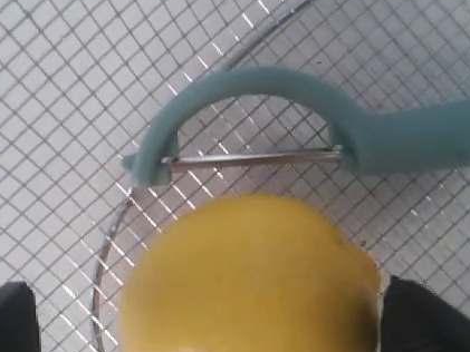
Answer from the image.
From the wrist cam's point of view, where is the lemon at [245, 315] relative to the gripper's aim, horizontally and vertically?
0.3 in right / 0.3 in up

